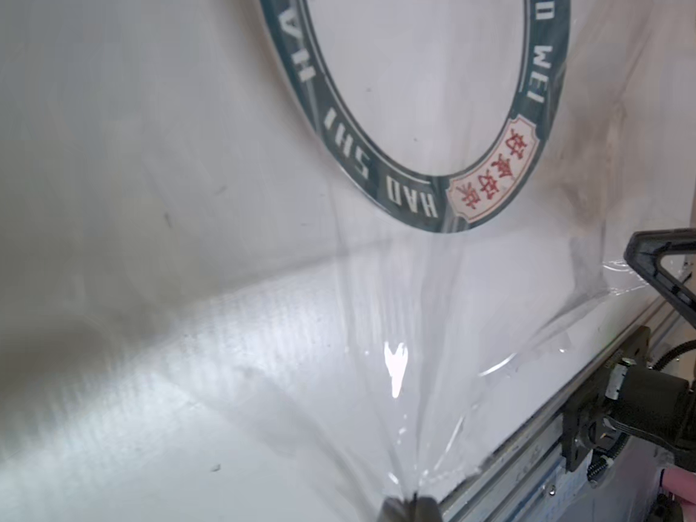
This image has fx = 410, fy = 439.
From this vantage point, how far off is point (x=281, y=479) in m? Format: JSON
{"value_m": 0.167}
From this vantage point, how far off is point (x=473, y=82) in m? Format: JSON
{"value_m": 0.196}
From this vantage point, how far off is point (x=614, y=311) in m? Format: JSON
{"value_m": 0.363}
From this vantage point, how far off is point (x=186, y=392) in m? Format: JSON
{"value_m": 0.140}
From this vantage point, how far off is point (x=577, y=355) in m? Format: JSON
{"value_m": 0.326}
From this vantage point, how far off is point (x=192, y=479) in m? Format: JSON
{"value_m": 0.146}
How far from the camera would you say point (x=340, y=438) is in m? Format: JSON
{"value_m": 0.181}
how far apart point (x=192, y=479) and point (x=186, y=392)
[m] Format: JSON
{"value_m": 0.031}
